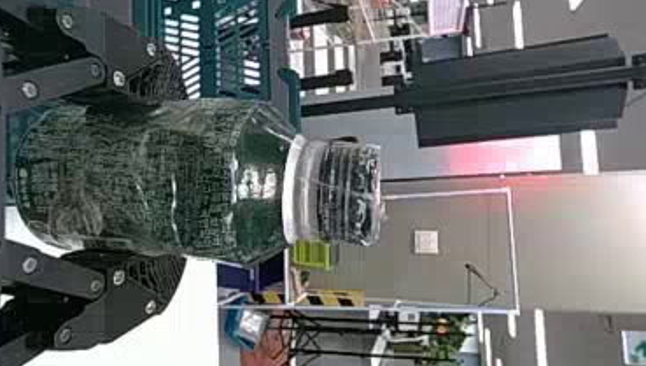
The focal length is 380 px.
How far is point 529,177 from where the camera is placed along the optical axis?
78.21 inches

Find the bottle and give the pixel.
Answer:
(156, 183)

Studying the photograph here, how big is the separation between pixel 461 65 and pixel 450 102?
166mm

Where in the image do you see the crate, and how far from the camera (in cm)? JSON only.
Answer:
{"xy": [273, 44], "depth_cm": 54.1}

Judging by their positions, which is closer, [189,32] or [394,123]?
[189,32]

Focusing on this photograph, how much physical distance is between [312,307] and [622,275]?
1.593 m

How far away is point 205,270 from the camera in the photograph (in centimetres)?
74.2

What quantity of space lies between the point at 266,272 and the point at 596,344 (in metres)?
2.786

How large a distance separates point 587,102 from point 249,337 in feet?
6.656

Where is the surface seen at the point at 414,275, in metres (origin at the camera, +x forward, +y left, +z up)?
(2.131, -0.507, -0.517)

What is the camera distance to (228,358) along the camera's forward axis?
2.273 meters

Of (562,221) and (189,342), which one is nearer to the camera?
(189,342)

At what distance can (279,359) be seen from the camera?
288.6 cm

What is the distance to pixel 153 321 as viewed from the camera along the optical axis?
0.604m

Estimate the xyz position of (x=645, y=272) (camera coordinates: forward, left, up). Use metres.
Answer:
(1.825, -1.550, -0.429)

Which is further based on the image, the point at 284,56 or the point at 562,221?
the point at 562,221

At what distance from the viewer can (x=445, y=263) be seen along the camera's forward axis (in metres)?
2.084

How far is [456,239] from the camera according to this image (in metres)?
2.076

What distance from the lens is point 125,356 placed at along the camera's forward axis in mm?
552
